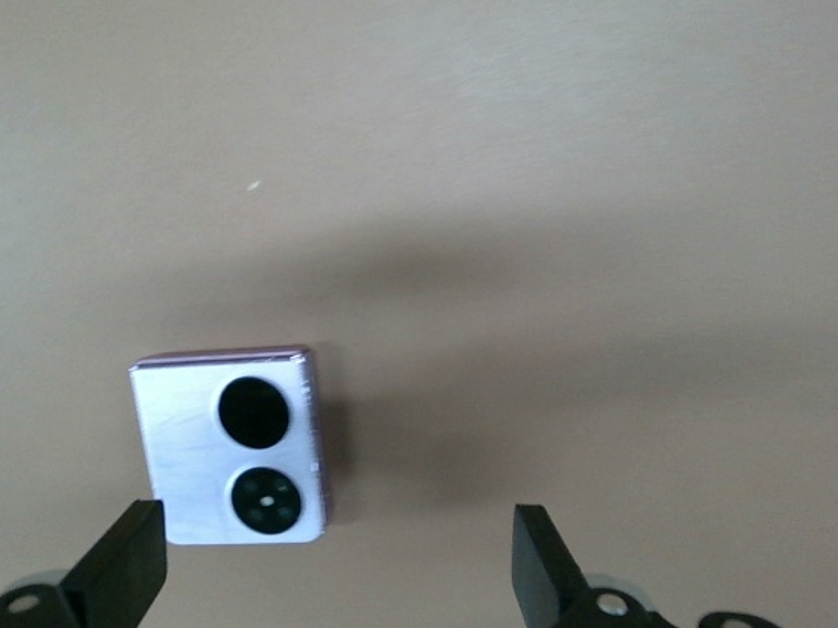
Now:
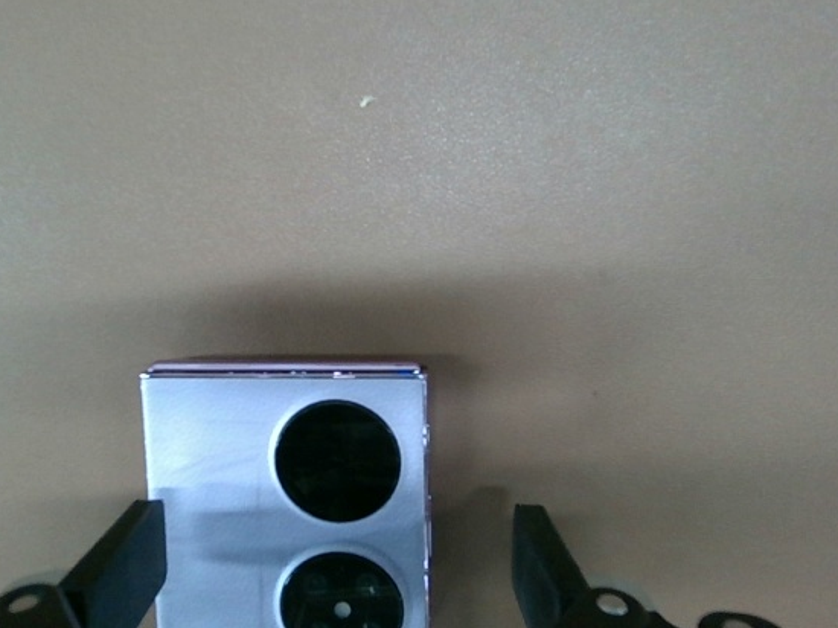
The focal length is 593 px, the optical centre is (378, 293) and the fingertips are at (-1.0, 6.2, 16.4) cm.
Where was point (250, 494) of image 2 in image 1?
[204, 435]
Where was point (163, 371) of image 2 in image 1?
[145, 364]
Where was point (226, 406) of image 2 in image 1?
[184, 384]
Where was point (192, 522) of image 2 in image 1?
[172, 454]
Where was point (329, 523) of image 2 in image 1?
[253, 450]
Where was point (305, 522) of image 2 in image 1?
[238, 450]
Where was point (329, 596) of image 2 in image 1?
[258, 494]
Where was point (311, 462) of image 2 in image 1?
[239, 412]
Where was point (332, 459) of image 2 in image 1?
[251, 409]
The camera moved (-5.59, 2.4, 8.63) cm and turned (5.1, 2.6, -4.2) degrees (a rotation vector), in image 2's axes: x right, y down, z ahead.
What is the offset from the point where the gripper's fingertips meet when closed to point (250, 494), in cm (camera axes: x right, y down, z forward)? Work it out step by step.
In image 1: (204, 435)
Lens distortion: small
Without the rotation = (204, 435) rotated by (-5.1, -2.6, 4.2) degrees = (157, 480)
Shift in x = 157 - 250 = -93 px
Pixels from centre = 157 - 378 = -221 px
Depth = (focal length × move right - pixels from centre × move ahead) / shift = (593 × (-5.59) - (-221) × 8.63) / (-93) = (-3314.87 - (-1907.23)) / (-93) = -1407.64 / (-93) = 15.1 cm
Right of the camera = (x - centre x) × depth / focal length = (250 - 378) × 15.1 / 593 = -3.3 cm
Down from the camera = (y - centre y) × depth / focal length = (494 - 293) × 15.1 / 593 = 5.1 cm
From the fingertips = (right, down, depth) - fingertips = (-3.3, 5.1, 15.1) - (-1.0, 6.2, 16.4) = (-2.3, -1.1, -1.3) cm
Would the fingertips close on that exact spot? maybe
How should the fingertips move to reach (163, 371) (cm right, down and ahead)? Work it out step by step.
In image 1: (145, 364)
Lens distortion: small
Without the rotation = (145, 364) rotated by (-5.1, -2.6, 4.2) degrees = (103, 401)
Shift in x = 103 - 163 = -60 px
Pixels from centre = 103 - 378 = -275 px
Depth = (focal length × move right - pixels from centre × move ahead) / shift = (593 × (-5.59) - (-275) × 8.63) / (-60) = (-3314.87 - (-2373.25)) / (-60) = -941.62 / (-60) = 15.7 cm
Right of the camera = (x - centre x) × depth / focal length = (163 - 378) × 15.7 / 593 = -5.7 cm
Down from the camera = (y - centre y) × depth / focal length = (371 - 293) × 15.7 / 593 = 2.1 cm
From the fingertips = (right, down, depth) - fingertips = (-5.7, 2.1, 15.7) - (-1.0, 6.2, 16.4) = (-4.7, -4.1, -0.7) cm
Would the fingertips close on that exact spot? no
